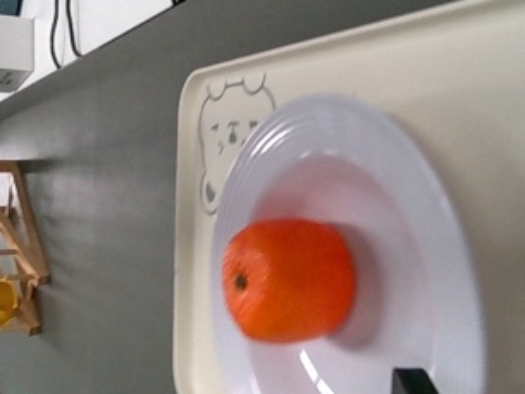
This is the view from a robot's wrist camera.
depth from camera for the orange located at (290, 279) 333mm.
Could you tell me the width of the orange located at (290, 279)? 72mm.
